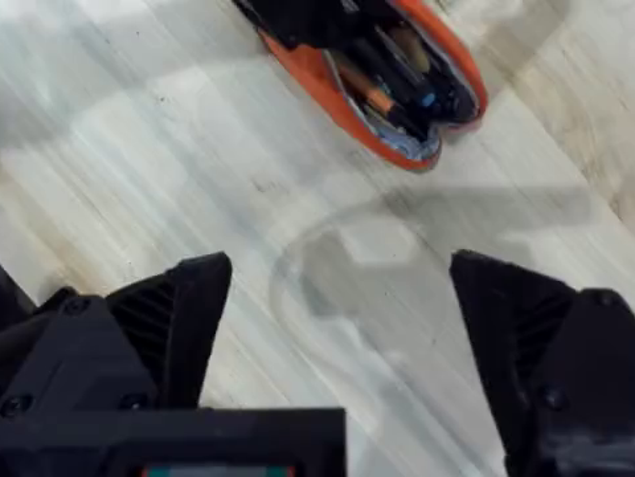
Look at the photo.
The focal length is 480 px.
- depth at pixel 467,211: 398 mm
- range to the bag located at 418,98: 363 mm
- lens-to-pixel 442,284 distance: 410 mm
- pixel 291,221 to the bag located at 418,98 straight line: 147 mm
- spatial distance pixel 467,211 to pixel 442,284: 65 mm
- depth at pixel 341,135: 405 mm
